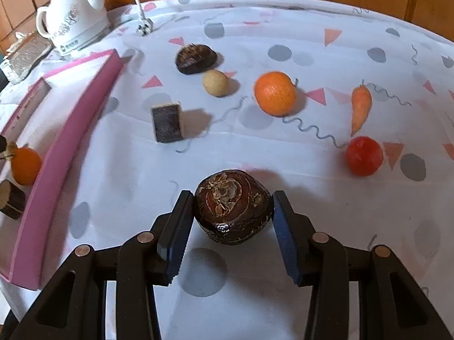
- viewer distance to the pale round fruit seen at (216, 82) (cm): 20.1
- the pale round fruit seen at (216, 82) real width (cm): 2.5
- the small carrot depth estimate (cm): 17.7
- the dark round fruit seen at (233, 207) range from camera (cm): 10.4
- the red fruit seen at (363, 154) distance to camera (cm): 13.4
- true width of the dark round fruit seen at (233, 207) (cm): 3.9
